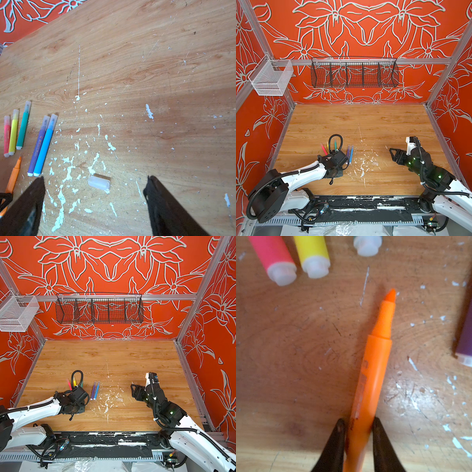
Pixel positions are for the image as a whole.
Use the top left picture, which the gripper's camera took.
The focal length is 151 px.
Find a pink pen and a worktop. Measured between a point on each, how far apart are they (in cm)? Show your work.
Pink pen: at (7, 137), depth ≈ 44.8 cm
Worktop: at (188, 61), depth ≈ 26.4 cm
Offset in the image plane ≈ 45.8 cm
Depth offset = 44.8 - 26.4 = 18.4 cm
Straight-line distance = √(offset in the image plane² + depth offset²) = √(45.8² + 18.4²) = 49.4 cm
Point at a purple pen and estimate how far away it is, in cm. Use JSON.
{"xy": [38, 147], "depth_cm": 36.0}
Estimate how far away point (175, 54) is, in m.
0.282
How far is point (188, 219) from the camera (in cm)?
6.2
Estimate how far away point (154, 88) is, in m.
0.277
